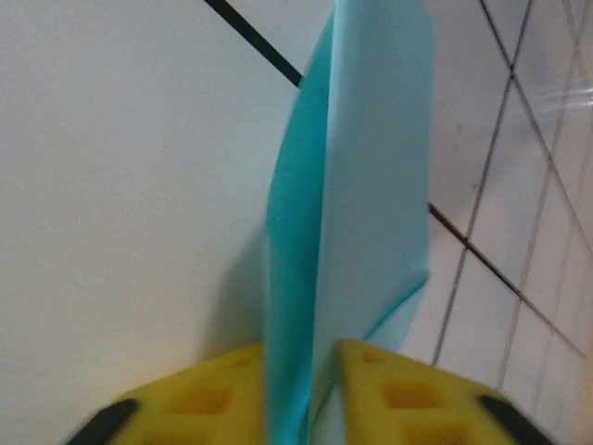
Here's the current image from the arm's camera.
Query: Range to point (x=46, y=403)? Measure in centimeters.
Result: 6.6cm
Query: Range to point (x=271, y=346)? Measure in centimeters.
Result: 9.1cm
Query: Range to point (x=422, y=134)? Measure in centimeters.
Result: 13.8cm
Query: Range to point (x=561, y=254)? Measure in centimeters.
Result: 31.1cm
